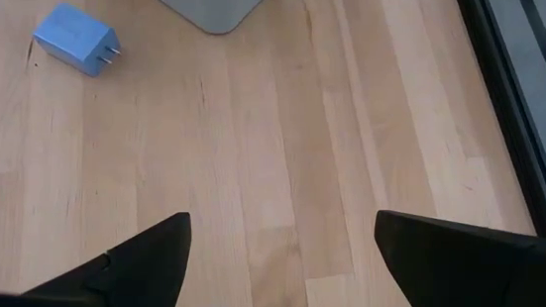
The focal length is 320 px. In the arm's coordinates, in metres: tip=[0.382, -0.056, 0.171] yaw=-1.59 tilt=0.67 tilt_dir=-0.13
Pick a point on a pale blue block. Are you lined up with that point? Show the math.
Pale blue block: pixel (76, 39)
Where the gripper would land, going straight down: (251, 256)
Gap right in the image: about -0.165 m
Gap up in the image: about 0.191 m
Image right, in the arm's axes = (cos(yaw), sin(yaw)) = (cos(-1.59), sin(-1.59)) = (-0.019, -1.000)
Image up, in the arm's axes = (-sin(yaw), cos(yaw)) = (1.000, -0.019)
Move = gap right * image right + gap up * image up = -0.165 * (-0.019, -1.000) + 0.191 * (1.000, -0.019) = (0.194, 0.161) m
Target = tip + move = (0.382, -0.056) + (0.194, 0.161) = (0.576, 0.105) m
Length of the move = sqrt(0.194^2 + 0.161^2) = 0.252 m
Lined up (within 0.02 m)? 0.252 >= 0.02, so no
